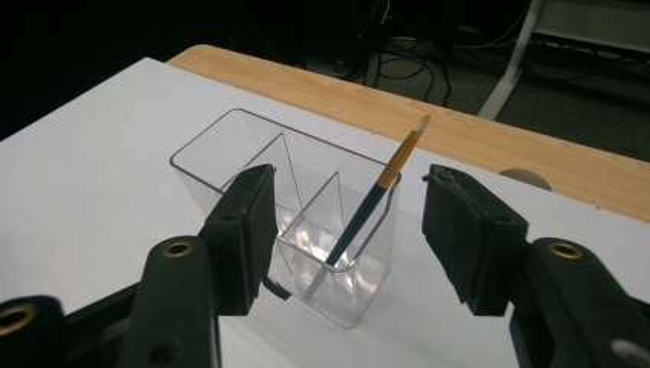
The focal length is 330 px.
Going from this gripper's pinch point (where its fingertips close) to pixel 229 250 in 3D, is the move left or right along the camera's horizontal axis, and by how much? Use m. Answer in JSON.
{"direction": "left", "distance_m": 0.030}

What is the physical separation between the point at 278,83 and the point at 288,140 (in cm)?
28.4

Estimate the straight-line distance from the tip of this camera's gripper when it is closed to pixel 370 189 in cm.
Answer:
8.6

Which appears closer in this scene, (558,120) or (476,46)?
(558,120)

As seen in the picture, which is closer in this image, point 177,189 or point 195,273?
point 195,273

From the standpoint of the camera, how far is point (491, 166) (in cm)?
33.0

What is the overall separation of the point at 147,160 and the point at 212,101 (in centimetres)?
11.1

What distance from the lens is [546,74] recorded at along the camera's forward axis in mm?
1518

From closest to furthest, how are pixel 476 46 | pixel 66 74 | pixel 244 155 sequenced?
pixel 244 155 → pixel 66 74 → pixel 476 46

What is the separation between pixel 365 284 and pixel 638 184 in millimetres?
283

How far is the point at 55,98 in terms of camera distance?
92.6 centimetres

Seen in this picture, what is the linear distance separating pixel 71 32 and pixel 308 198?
3.365 ft

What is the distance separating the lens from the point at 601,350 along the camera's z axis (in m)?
0.045

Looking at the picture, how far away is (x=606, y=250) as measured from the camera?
0.779 feet

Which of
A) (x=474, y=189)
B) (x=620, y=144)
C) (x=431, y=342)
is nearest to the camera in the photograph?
(x=474, y=189)

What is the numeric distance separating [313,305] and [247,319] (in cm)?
4.8

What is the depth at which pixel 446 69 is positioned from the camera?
5.321ft

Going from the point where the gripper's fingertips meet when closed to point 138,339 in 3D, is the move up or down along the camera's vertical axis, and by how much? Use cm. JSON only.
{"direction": "down", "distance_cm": 1.6}

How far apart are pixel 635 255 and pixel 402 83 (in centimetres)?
145.6

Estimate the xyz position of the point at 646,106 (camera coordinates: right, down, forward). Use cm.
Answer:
(128.2, -30.8, 132.0)

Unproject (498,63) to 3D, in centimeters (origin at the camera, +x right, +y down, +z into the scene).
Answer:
(85.0, -58.5, 161.1)

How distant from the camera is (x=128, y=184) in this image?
33.9 centimetres

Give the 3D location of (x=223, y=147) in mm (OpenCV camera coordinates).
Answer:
(-69, -25, 228)

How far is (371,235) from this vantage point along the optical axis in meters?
0.167

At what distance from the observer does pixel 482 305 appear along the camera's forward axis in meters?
0.078

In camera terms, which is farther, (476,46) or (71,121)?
(476,46)

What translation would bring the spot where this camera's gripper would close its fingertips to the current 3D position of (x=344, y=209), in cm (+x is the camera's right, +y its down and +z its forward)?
(0.5, 1.1, 11.2)
